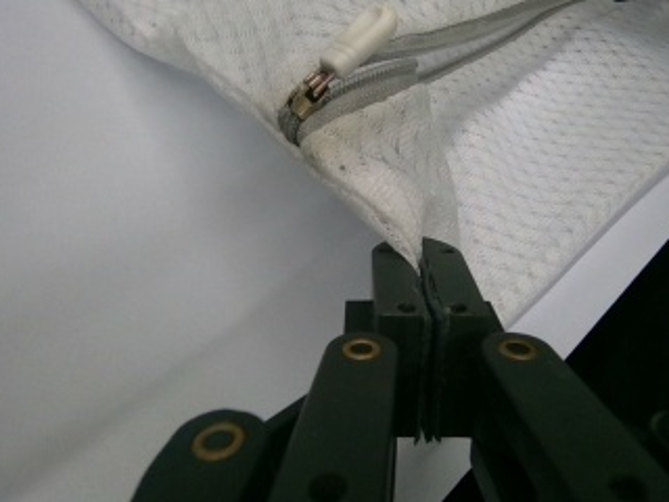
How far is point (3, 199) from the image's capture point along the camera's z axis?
144 millimetres

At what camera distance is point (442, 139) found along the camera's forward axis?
6.31 inches

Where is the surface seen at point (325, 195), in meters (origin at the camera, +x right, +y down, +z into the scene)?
(-0.003, -0.018, 0.145)

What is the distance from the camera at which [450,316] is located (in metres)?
0.076

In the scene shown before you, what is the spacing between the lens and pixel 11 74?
0.564 feet

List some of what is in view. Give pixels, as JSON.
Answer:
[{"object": "mesh", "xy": [425, 224]}]

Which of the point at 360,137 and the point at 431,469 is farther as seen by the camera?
the point at 360,137

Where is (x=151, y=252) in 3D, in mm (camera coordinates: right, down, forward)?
(-53, 0, 137)

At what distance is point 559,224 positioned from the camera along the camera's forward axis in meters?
0.146

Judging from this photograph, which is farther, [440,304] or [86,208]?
[86,208]

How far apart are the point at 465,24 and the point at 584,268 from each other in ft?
0.342

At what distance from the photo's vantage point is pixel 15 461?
0.108 metres

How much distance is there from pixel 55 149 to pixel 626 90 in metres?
0.215

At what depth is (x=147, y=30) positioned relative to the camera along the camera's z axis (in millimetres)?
169

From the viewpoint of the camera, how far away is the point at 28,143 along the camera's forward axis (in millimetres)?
156

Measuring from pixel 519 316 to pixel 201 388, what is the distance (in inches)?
3.54

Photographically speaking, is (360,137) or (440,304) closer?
(440,304)

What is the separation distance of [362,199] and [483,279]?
0.049m
